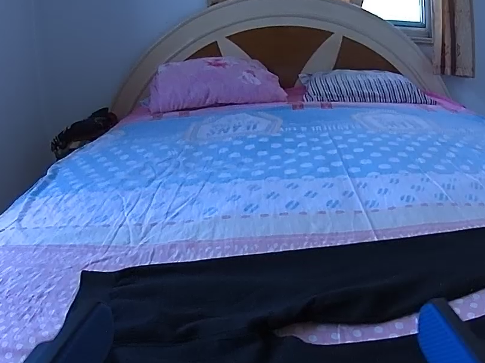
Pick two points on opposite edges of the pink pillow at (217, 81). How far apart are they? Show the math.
Physical size ≈ 57.3 cm
Edge pixels: (149, 88), (277, 76)
Size in pixels = √((277 - 149)² + (88 - 76)²) = 129 px
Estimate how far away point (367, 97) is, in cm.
157.3
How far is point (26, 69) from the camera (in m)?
1.685
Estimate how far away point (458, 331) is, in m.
0.088
